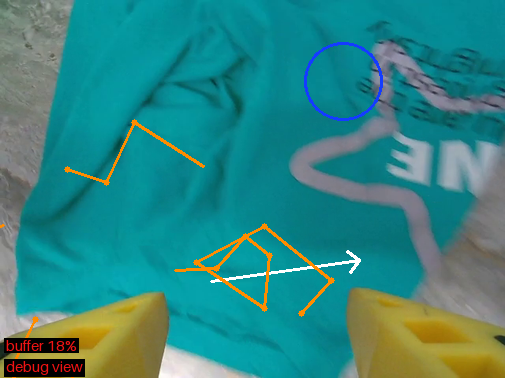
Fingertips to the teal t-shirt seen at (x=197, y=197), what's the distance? roughly 13.6 centimetres
